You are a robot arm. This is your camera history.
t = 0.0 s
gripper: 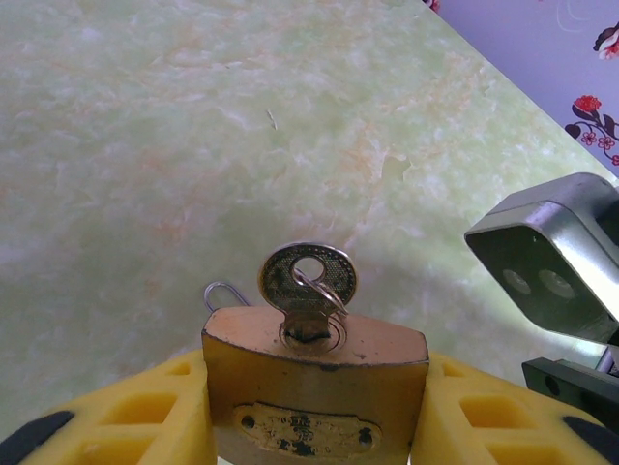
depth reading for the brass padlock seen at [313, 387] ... 0.074 metres
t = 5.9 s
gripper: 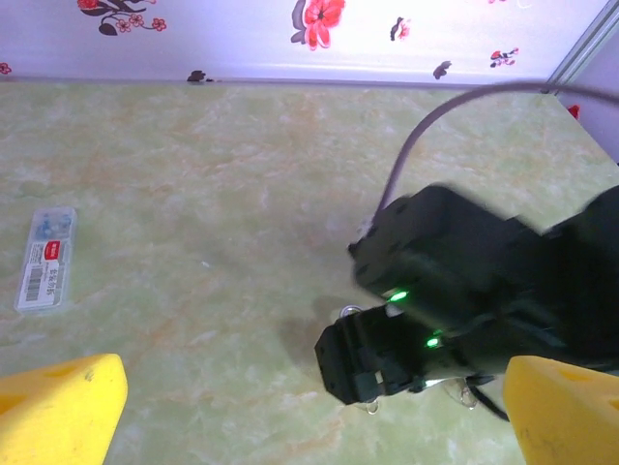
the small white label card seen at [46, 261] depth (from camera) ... 0.393 metres
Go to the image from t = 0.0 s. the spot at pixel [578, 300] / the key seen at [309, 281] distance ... 0.082 metres
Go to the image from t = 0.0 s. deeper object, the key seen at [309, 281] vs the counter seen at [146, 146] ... the counter
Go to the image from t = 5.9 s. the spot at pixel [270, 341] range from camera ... 0.408 metres
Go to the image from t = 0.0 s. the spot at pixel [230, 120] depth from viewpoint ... 0.390 metres
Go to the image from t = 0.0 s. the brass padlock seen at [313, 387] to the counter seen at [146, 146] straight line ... 0.336 metres
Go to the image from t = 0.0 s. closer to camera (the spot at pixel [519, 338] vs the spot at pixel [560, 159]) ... the spot at pixel [519, 338]
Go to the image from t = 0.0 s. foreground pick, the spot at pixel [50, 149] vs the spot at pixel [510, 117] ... the spot at pixel [50, 149]
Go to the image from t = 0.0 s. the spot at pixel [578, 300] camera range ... 0.106 metres
